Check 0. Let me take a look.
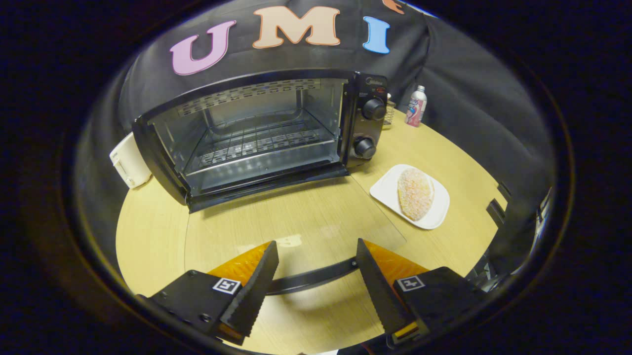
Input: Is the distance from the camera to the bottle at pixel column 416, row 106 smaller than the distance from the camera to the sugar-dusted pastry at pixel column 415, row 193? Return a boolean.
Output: false
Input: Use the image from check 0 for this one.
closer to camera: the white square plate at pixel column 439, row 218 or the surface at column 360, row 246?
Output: the surface at column 360, row 246
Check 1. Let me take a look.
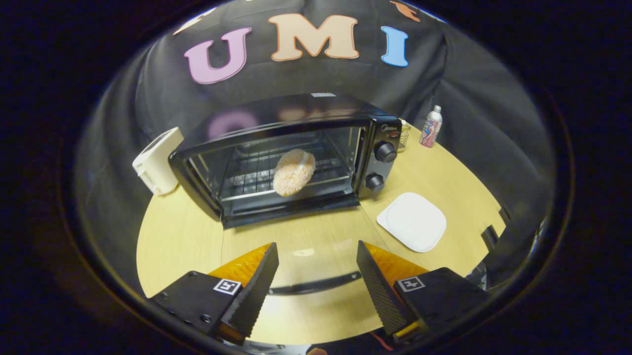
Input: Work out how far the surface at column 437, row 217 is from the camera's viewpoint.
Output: 10.8 in
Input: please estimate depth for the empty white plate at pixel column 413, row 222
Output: 10.8 in
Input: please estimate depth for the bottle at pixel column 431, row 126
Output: 17.3 in
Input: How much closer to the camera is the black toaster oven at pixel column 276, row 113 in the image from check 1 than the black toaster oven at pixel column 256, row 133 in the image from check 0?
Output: 4.2 in
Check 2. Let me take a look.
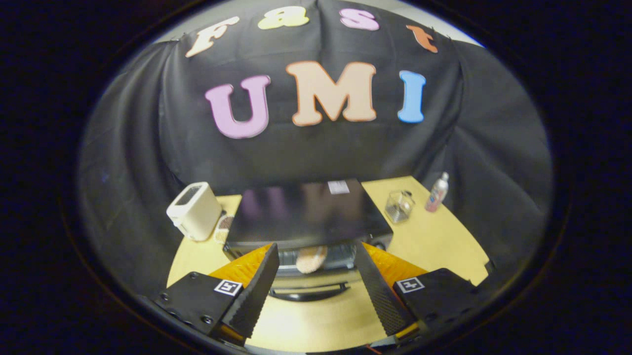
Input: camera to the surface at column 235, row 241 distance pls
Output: 10.0 in
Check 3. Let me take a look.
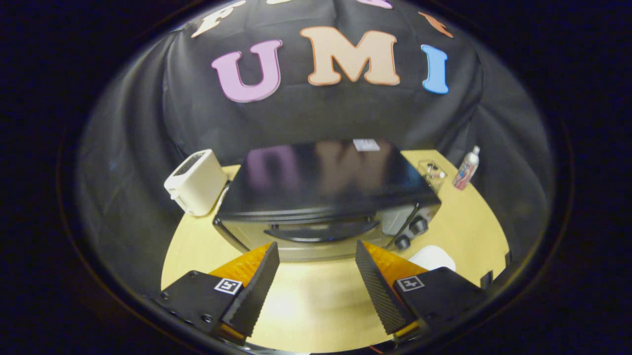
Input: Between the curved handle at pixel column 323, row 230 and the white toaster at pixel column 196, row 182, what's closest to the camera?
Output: the curved handle
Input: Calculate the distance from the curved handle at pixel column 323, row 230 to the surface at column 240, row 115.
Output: 23.6 in
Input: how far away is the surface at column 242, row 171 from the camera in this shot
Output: 10.6 in
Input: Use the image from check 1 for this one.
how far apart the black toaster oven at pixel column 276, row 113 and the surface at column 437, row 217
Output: 15.0 in
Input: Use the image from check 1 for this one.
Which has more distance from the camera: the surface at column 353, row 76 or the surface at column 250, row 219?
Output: the surface at column 353, row 76
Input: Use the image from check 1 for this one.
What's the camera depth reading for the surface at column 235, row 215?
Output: 10.4 in
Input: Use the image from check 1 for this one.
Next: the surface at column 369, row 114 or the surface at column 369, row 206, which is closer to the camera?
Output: the surface at column 369, row 114
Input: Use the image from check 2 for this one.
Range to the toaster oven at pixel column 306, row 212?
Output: 12.9 in
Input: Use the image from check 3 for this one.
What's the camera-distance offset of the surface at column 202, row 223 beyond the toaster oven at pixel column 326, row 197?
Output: 7.8 in
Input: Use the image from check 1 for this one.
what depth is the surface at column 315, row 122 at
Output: 7.1 in
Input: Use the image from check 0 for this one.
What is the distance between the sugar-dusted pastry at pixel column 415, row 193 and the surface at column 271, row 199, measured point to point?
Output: 9.6 in
